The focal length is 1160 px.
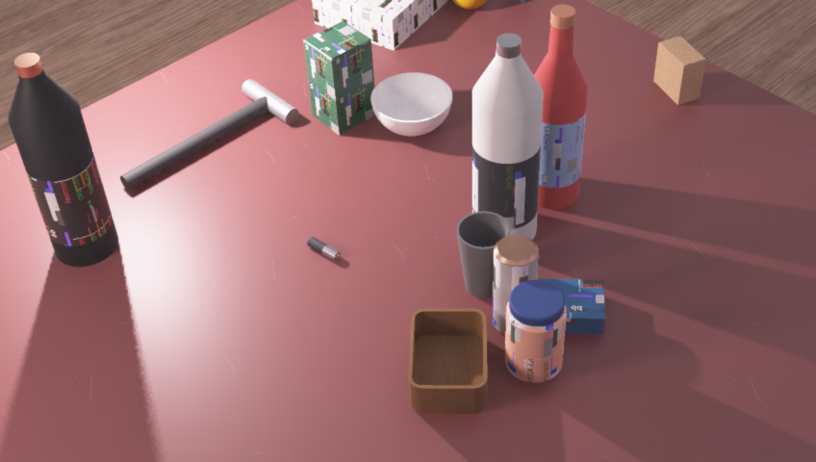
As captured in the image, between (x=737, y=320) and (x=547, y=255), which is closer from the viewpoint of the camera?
(x=737, y=320)

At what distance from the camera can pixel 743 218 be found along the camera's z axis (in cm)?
159.2

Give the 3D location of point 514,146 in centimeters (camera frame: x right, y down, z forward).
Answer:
(13.2, -10.5, 144.1)

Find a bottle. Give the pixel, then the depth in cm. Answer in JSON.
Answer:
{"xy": [561, 115], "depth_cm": 150.7}

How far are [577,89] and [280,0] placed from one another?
2.165 metres

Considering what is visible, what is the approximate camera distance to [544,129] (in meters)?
1.530

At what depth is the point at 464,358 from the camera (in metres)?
1.429

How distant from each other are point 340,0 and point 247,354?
720 millimetres

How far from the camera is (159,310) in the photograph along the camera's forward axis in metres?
1.513

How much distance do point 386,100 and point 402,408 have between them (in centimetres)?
57.4

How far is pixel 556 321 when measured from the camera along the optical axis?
1.336m

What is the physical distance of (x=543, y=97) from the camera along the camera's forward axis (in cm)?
149.9

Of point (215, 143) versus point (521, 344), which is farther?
point (215, 143)

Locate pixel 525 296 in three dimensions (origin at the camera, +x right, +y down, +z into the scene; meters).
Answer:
(0.137, 0.077, 1.345)

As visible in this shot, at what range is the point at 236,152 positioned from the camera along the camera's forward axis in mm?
1741

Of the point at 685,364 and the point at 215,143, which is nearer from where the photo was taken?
the point at 685,364

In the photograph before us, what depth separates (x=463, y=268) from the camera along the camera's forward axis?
1485 millimetres

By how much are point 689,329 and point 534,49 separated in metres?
0.634
